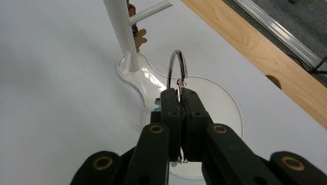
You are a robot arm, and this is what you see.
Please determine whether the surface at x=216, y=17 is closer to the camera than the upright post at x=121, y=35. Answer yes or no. No
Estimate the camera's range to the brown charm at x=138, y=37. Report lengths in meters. 0.254 meters
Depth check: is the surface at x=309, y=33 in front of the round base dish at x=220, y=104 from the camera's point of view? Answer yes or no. No
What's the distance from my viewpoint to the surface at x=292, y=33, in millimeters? 1072 millimeters
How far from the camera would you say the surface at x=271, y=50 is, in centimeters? 35.8 centimeters
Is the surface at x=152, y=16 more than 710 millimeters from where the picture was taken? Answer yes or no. No
